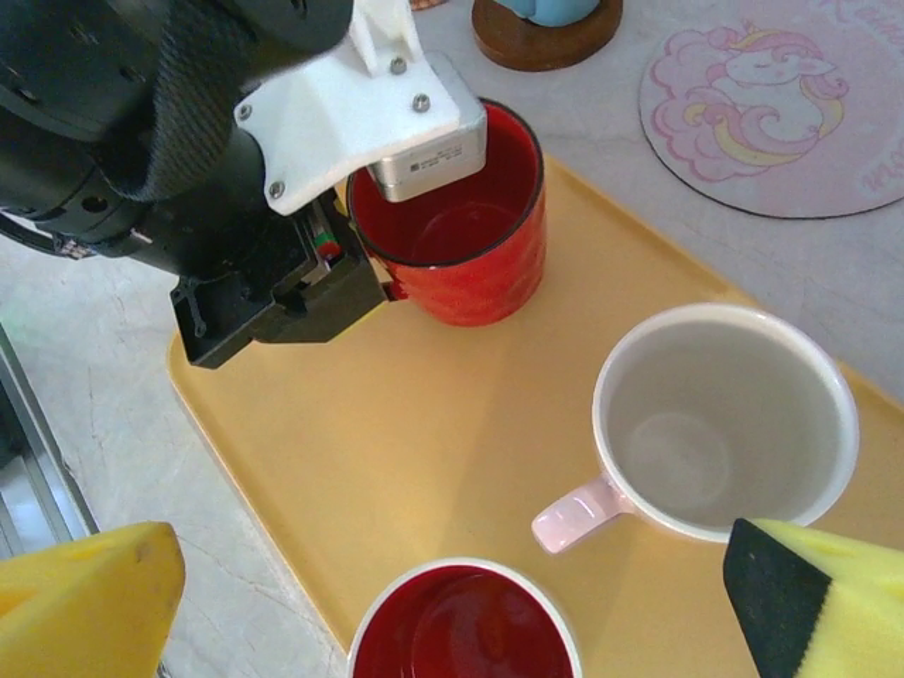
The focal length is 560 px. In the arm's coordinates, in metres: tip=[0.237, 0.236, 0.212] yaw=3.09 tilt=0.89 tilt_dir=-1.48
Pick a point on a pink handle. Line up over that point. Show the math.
Pink handle: at (585, 509)
Going straight down, the gripper lands at: (513, 569)
Gap right in the image ≈ 0.028 m
Gap up in the image ≈ 0.018 m
Image right, in the arm's axes = (cos(yaw), sin(yaw)) = (cos(3.09), sin(3.09)) = (-0.999, 0.052)
Image up, in the arm's axes = (-sin(yaw), cos(yaw)) = (-0.052, -0.999)
Move = gap right * image right + gap up * image up = 0.028 * (-0.999, 0.052) + 0.018 * (-0.052, -0.999) = (-0.029, -0.017) m
New position = tip + move = (0.237, 0.236) + (-0.029, -0.017) = (0.208, 0.219) m
Distance to move = sqrt((-0.029)^2 + (-0.017)^2) = 0.034 m
Lined up already (within 0.02 m)? 0.034 >= 0.02, so no
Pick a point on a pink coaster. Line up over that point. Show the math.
Pink coaster: at (773, 105)
Going straight down, the gripper lands at: (513, 569)
Gap right in the image ≈ 0.171 m
Gap up in the image ≈ 0.262 m
Image right, in the arm's axes = (cos(yaw), sin(yaw)) = (cos(3.09), sin(3.09)) = (-0.999, 0.052)
Image up, in the arm's axes = (-sin(yaw), cos(yaw)) = (-0.052, -0.999)
Move = gap right * image right + gap up * image up = 0.171 * (-0.999, 0.052) + 0.262 * (-0.052, -0.999) = (-0.184, -0.253) m
New position = tip + move = (0.237, 0.236) + (-0.184, -0.253) = (0.053, -0.017) m
Distance to move = sqrt((-0.184)^2 + (-0.253)^2) = 0.313 m
Lined up already (within 0.02 m)? 0.313 >= 0.02, so no
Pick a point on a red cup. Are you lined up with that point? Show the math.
Red cup: at (438, 236)
Going straight down, the gripper lands at: (513, 569)
Gap right in the image ≈ -0.037 m
Gap up in the image ≈ 0.183 m
Image right, in the arm's axes = (cos(yaw), sin(yaw)) = (cos(3.09), sin(3.09)) = (-0.999, 0.052)
Image up, in the arm's axes = (-sin(yaw), cos(yaw)) = (-0.052, -0.999)
Move = gap right * image right + gap up * image up = -0.037 * (-0.999, 0.052) + 0.183 * (-0.052, -0.999) = (0.027, -0.185) m
New position = tip + move = (0.237, 0.236) + (0.027, -0.185) = (0.264, 0.051) m
Distance to move = sqrt(0.027^2 + (-0.185)^2) = 0.187 m
Lined up (within 0.02 m)? 0.187 >= 0.02, so no
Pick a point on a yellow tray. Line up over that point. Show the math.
Yellow tray: at (387, 448)
Going straight down, the gripper lands at: (513, 569)
Gap right in the image ≈ -0.073 m
Gap up in the image ≈ 0.066 m
Image right, in the arm's axes = (cos(yaw), sin(yaw)) = (cos(3.09), sin(3.09)) = (-0.999, 0.052)
Image up, in the arm's axes = (-sin(yaw), cos(yaw)) = (-0.052, -0.999)
Move = gap right * image right + gap up * image up = -0.073 * (-0.999, 0.052) + 0.066 * (-0.052, -0.999) = (0.069, -0.070) m
New position = tip + move = (0.237, 0.236) + (0.069, -0.070) = (0.306, 0.166) m
Distance to move = sqrt(0.069^2 + (-0.070)^2) = 0.098 m
Lined up already (within 0.02 m)? 0.098 >= 0.02, so no
